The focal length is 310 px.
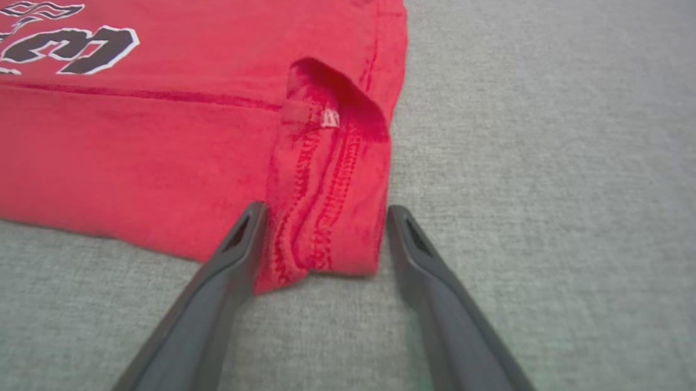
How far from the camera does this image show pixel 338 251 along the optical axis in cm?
9.2

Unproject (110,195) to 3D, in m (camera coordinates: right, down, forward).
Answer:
(-0.087, 0.000, 0.105)

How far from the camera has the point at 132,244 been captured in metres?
0.100

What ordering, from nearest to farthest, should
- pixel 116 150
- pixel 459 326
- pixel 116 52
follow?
pixel 459 326 → pixel 116 150 → pixel 116 52

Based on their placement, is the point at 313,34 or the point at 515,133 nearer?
the point at 515,133

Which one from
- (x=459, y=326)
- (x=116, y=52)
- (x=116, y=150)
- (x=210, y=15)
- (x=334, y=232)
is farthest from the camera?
(x=210, y=15)

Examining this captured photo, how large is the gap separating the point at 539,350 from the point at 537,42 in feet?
0.524

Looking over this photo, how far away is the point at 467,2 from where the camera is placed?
0.198m

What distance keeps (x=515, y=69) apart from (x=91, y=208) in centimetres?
19.0

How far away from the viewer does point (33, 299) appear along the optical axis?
0.082 meters

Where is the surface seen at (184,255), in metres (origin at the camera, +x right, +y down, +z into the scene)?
(-0.054, 0.020, 0.096)

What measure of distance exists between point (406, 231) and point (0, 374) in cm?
12.4

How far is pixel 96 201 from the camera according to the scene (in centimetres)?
10.4

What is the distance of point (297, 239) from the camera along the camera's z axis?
0.312 feet

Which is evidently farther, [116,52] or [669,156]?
[116,52]

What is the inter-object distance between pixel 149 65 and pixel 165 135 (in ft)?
0.180

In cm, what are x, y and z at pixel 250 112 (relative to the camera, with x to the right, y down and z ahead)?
(-4.0, -3.4, 12.4)

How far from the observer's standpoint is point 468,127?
0.127 m

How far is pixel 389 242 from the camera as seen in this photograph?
101mm

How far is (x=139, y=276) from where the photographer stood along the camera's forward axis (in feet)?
0.289

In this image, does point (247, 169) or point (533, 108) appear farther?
point (533, 108)

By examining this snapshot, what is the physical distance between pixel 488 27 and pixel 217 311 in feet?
0.641

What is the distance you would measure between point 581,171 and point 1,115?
0.242m
